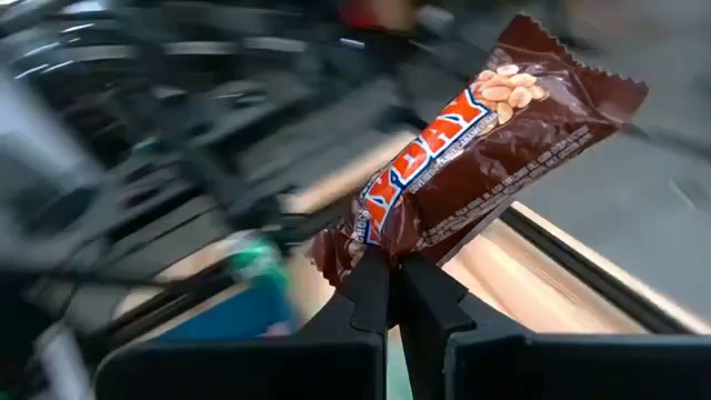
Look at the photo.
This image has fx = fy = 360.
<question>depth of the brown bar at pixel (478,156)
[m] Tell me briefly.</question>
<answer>The depth is 0.094 m.</answer>
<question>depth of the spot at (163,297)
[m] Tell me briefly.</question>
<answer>The depth is 0.707 m.</answer>
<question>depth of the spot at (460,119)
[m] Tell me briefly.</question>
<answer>The depth is 0.100 m.</answer>
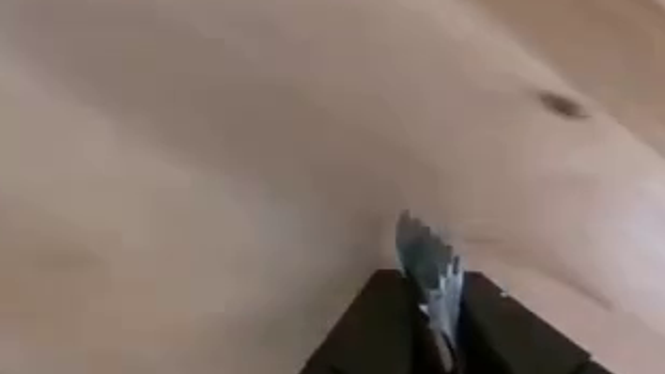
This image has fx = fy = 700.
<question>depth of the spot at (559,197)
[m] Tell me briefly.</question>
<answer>The depth is 0.108 m.</answer>
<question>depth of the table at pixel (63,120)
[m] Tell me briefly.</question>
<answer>The depth is 0.100 m.</answer>
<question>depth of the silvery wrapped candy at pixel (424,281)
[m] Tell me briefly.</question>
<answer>The depth is 0.102 m.</answer>
